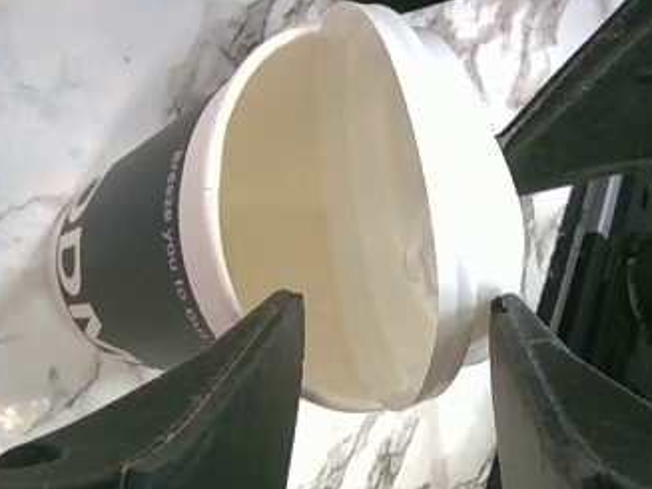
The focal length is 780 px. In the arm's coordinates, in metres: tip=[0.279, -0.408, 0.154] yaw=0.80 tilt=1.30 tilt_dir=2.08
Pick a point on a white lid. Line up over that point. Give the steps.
White lid: pixel (419, 192)
Where the gripper would land: (394, 311)
Offset right in the picture ~ -0.005 m (as if seen from straight overhead; perspective puts the point's pixel right of the landing spot)
Offset up in the picture ~ 0.020 m
Picture right, in the arm's axes = (cos(yaw), sin(yaw)) = (cos(0.80), sin(0.80)) = (0.697, 0.717)
Picture up, in the arm's axes = (-sin(yaw), cos(yaw)) = (-0.717, 0.697)
Move = offset right * picture right + offset up * picture up = -0.005 * (0.697, 0.717) + 0.020 * (-0.717, 0.697) = (-0.018, 0.010) m
Goal = tip + move = (0.279, -0.408) + (-0.018, 0.010) = (0.261, -0.398) m
Distance to move = sqrt((-0.018)**2 + 0.010**2) = 0.021 m
Lined up to begin with (within 0.02 m)? 0.021 >= 0.02, so no
